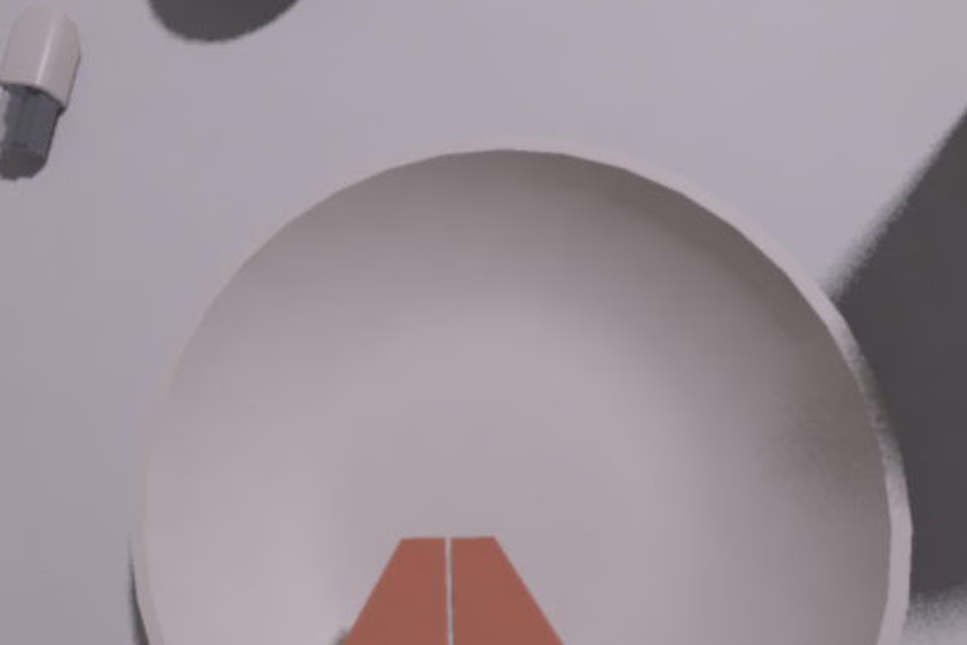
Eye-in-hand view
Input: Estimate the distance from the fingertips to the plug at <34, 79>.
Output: 0.157 meters
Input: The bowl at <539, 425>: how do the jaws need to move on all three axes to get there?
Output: 0.020 meters to the right, then 0.001 meters up, then 0.042 meters forward
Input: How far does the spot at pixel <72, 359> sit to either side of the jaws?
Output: 0.092 meters to the left
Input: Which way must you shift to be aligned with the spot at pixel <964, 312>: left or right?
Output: Right
